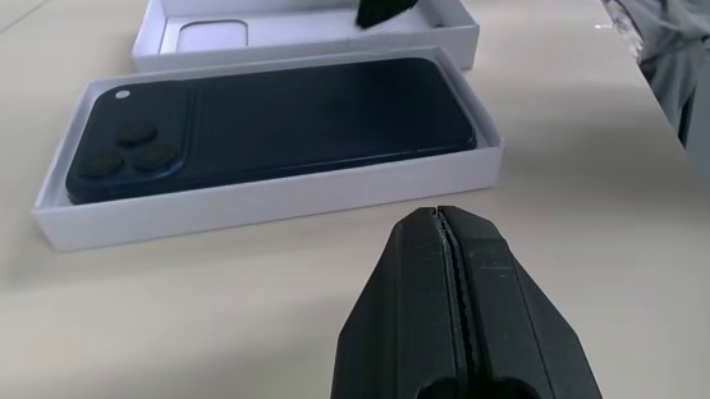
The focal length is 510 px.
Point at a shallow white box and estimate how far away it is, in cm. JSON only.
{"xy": [264, 18], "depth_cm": 32.4}
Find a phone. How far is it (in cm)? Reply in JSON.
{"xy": [169, 136], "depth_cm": 19.8}
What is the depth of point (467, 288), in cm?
7.0
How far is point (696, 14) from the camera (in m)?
0.859
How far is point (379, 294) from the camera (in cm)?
7.1
